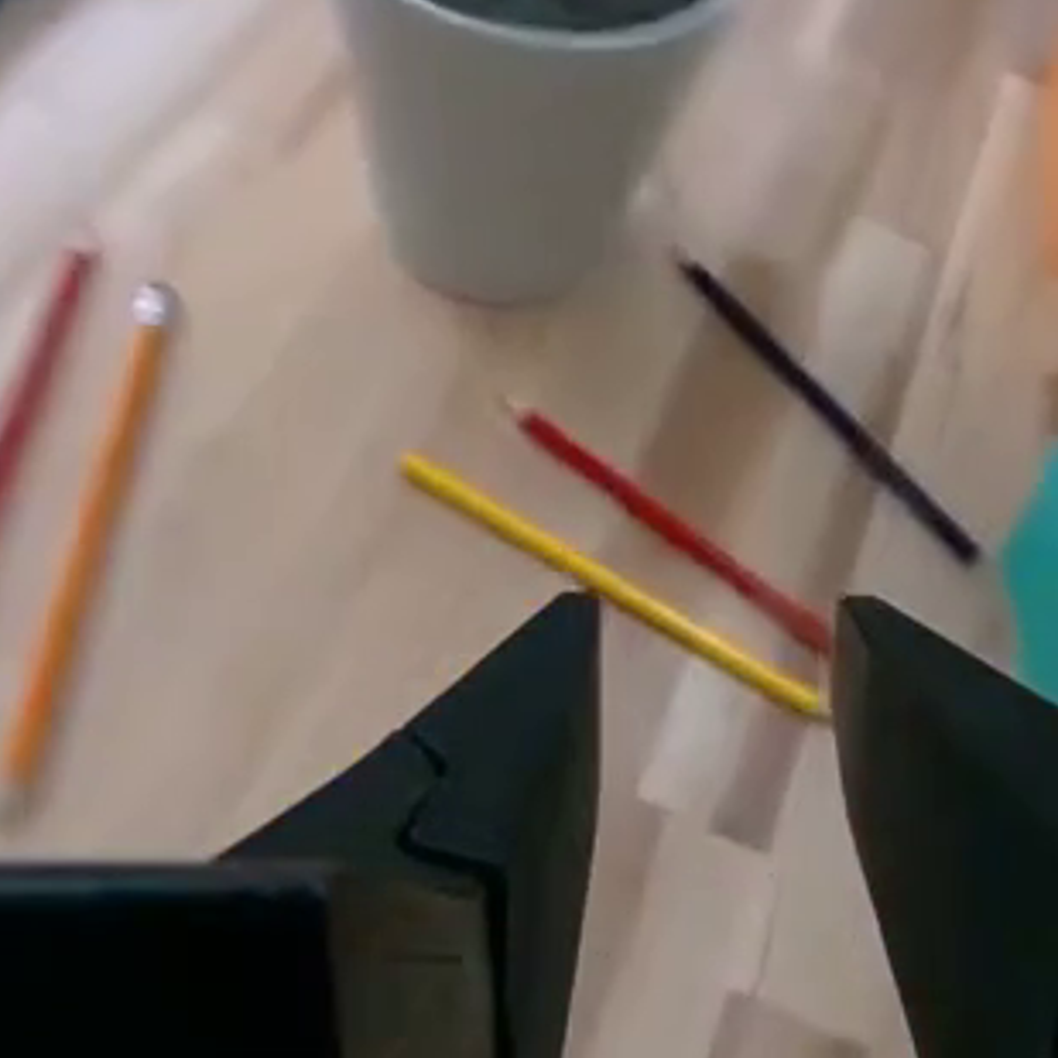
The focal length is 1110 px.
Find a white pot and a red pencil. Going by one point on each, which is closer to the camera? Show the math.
White pot: pixel (515, 111), depth ~ 32.9 cm
Red pencil: pixel (29, 392), depth ~ 37.3 cm
Depths: 32.9 < 37.3
Answer: white pot
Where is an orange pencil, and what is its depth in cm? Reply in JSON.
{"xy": [152, 306], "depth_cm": 39.9}
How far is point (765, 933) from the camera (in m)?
0.33
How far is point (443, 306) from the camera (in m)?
0.42
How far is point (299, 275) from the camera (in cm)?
41.9
